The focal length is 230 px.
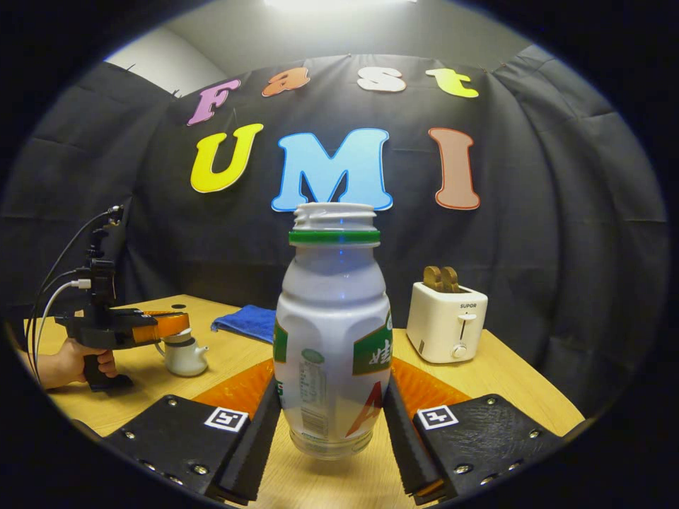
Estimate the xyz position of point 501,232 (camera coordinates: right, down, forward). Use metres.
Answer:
(0.506, -0.082, 0.568)

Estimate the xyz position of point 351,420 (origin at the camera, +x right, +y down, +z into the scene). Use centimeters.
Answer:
(0.8, 9.9, 8.8)

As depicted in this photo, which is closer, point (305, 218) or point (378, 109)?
point (305, 218)

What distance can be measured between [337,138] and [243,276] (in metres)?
0.59

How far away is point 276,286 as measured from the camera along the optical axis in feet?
2.18

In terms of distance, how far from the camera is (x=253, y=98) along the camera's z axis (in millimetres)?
702

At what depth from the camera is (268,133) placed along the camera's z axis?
0.68m

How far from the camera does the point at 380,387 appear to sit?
0.305ft

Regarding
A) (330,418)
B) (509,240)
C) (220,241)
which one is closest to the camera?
(330,418)

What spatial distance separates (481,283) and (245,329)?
66.6 cm

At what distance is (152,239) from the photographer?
27.41 inches

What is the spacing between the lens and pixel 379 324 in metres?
0.09

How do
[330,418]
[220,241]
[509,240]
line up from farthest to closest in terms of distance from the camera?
1. [220,241]
2. [509,240]
3. [330,418]

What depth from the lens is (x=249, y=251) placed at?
681mm

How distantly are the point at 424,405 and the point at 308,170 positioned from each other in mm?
676

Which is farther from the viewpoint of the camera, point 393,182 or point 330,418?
point 393,182

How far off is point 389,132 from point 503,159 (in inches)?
16.43

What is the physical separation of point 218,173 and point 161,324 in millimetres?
688

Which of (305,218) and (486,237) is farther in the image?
(486,237)

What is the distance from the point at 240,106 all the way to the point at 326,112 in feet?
1.41

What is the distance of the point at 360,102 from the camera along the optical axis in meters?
0.63

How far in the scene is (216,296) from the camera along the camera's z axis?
71.4 centimetres

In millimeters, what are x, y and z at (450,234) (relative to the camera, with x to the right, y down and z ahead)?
(325, -68, 600)
